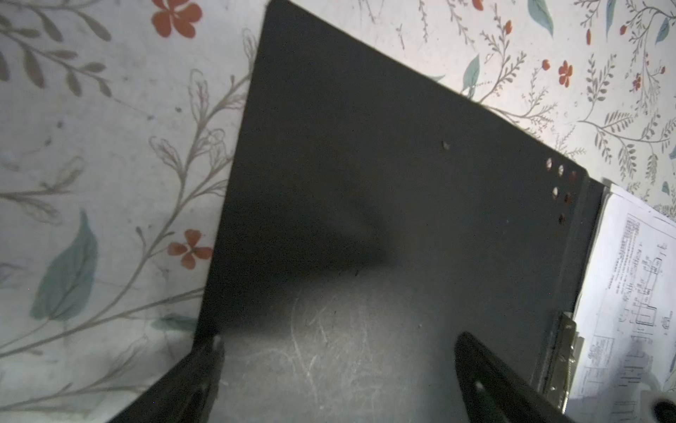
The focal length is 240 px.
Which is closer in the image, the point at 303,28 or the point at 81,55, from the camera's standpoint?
the point at 81,55

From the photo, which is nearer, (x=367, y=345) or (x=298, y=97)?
(x=298, y=97)

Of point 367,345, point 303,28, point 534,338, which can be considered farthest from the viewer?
point 534,338

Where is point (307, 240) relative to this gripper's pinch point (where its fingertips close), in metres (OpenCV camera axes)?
(-0.013, -0.039, 0.011)

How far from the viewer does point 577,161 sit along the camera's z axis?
0.605 ft

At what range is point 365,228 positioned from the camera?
4.52 inches

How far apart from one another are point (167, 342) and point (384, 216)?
103 millimetres

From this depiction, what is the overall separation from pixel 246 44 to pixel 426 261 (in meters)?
0.126

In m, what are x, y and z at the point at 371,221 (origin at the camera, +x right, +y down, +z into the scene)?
(0.016, 0.004, 0.116)

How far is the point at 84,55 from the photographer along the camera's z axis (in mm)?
75

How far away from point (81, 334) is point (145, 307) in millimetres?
19

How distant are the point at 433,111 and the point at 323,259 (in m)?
0.092

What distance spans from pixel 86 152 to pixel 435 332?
6.79 inches

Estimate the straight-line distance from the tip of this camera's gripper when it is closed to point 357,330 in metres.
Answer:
0.027

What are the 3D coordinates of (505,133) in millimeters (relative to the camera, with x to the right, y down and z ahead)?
(103, -45, 147)

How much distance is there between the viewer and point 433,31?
124mm

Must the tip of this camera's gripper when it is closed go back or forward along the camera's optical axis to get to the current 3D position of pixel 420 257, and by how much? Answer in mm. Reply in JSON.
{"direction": "forward", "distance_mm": 34}

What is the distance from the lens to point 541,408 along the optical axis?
0.199ft

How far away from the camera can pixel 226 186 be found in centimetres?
9.4

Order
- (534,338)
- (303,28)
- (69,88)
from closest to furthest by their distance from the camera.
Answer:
(69,88), (303,28), (534,338)

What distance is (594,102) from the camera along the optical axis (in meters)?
0.185

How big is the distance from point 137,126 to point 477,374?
141mm

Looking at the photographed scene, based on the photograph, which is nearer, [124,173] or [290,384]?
[124,173]

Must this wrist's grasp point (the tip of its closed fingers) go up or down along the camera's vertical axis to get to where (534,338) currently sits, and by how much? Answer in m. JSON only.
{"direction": "down", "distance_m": 0.037}

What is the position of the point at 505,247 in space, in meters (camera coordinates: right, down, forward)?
(0.108, 0.022, 0.154)

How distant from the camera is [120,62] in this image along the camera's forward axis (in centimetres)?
7.9

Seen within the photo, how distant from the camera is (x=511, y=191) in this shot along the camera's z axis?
0.151 meters
